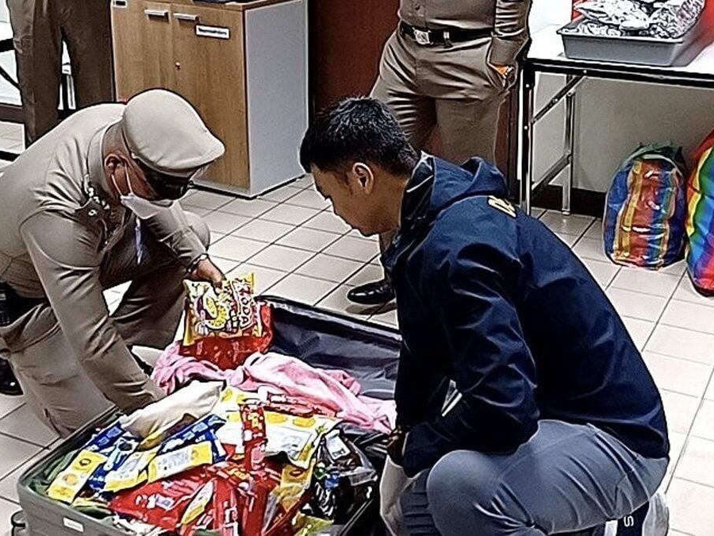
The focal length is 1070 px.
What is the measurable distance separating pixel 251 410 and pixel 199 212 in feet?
7.08

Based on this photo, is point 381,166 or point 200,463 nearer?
point 381,166

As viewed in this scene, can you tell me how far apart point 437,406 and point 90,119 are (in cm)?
107

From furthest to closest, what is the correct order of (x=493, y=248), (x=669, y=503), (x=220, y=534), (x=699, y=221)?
(x=699, y=221) → (x=669, y=503) → (x=220, y=534) → (x=493, y=248)

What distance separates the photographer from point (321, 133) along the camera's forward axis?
1766 mm

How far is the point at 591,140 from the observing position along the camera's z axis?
4.13 m

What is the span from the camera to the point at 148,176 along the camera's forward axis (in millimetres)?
2182

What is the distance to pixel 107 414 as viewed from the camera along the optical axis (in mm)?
2393

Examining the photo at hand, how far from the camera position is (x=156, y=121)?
84.6 inches

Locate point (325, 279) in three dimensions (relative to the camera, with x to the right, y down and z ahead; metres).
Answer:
(-0.11, 0.04, 3.65)

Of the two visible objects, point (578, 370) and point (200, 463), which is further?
point (200, 463)

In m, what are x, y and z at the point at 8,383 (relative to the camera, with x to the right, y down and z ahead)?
(-0.95, 0.31, 2.88)

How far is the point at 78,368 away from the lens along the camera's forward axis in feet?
8.59

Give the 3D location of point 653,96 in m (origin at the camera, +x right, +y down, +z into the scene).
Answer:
(1.08, -0.63, 3.95)

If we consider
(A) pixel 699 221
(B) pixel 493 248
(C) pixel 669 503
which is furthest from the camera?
(A) pixel 699 221

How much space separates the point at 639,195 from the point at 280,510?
7.03 feet

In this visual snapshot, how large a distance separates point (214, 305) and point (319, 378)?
33 centimetres

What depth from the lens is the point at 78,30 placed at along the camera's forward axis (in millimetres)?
4219

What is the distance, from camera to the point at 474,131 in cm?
327

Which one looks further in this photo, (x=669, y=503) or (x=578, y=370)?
(x=669, y=503)

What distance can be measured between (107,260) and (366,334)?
69 cm

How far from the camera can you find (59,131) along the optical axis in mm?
2455

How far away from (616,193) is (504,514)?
2.25 metres
